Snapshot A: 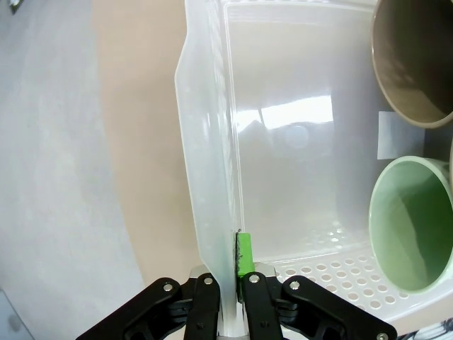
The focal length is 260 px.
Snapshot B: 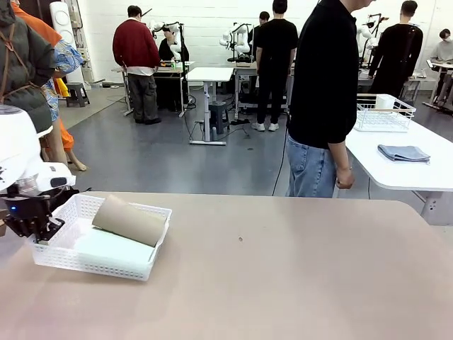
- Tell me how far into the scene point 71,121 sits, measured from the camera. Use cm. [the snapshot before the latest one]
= 116.3
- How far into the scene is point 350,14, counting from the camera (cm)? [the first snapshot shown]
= 16.0
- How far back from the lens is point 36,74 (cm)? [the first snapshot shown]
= 111.3
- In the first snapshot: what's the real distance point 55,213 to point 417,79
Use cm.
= 175.7
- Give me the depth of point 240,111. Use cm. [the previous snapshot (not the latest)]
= 19.0
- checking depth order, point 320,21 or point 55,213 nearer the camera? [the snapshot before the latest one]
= point 320,21
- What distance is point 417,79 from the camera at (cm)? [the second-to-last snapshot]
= 15.1
